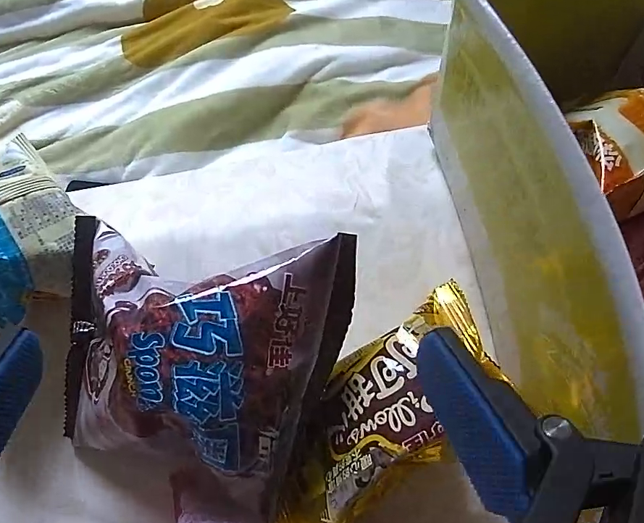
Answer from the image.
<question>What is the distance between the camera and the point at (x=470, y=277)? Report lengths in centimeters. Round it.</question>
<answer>About 23 centimeters</answer>
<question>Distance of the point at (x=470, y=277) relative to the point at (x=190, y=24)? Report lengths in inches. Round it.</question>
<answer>About 21 inches</answer>
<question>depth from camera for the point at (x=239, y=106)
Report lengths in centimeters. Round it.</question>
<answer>About 50 centimeters</answer>
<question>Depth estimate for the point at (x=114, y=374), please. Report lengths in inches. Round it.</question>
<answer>About 6 inches</answer>
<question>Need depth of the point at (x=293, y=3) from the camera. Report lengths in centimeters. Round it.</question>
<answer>About 58 centimeters</answer>
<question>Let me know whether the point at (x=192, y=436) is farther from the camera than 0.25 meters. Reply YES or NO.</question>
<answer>NO</answer>
